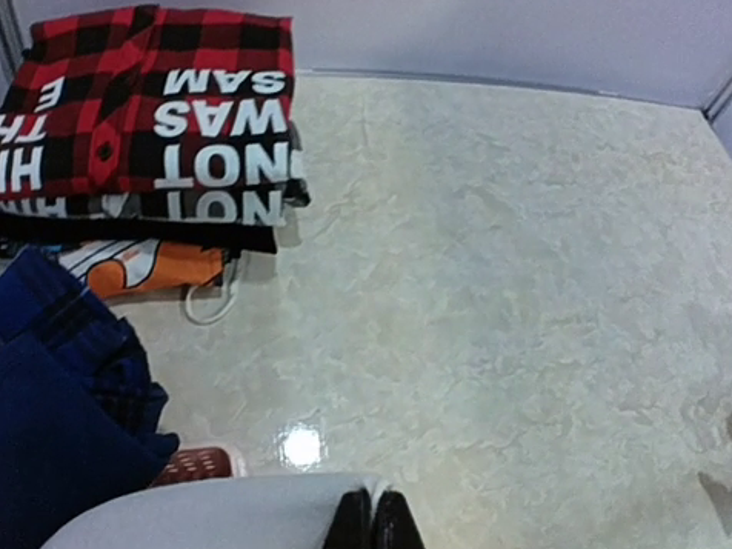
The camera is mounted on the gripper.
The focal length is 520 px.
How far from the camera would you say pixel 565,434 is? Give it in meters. Close to 0.472 m.
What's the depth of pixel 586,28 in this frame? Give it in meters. Around 0.672 m.
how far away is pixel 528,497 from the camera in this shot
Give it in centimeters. 43.5 cm from the camera.
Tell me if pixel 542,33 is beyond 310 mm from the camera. Yes
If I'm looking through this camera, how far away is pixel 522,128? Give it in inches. 26.8 in.
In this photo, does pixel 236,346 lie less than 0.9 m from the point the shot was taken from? Yes
